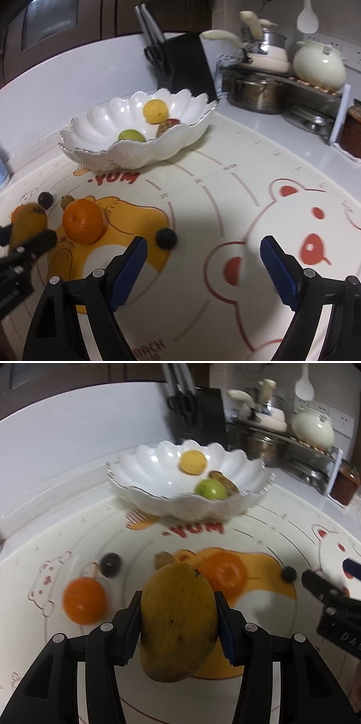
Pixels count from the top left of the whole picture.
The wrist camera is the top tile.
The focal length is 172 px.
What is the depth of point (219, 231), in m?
0.171
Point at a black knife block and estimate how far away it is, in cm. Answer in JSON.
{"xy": [184, 67], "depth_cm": 33.5}
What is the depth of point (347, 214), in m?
0.182
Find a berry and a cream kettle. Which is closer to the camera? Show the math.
Berry: at (166, 238), depth ≈ 15.2 cm
Cream kettle: at (319, 65), depth ≈ 26.3 cm
Comparison: 15.2 < 26.3
Closer to the camera: berry
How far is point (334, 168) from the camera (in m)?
0.268
